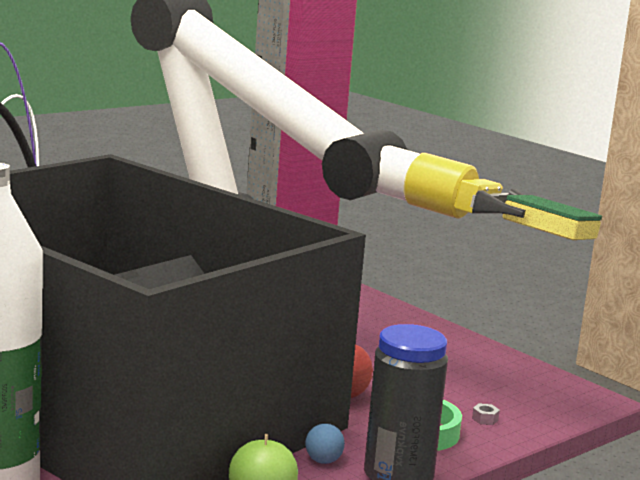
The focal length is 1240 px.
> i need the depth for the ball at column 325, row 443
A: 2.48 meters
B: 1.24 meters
B
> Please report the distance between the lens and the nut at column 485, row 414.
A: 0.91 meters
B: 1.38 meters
B
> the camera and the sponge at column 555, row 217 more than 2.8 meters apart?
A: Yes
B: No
B
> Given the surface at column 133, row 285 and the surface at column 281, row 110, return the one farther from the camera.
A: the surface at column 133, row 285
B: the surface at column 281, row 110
B
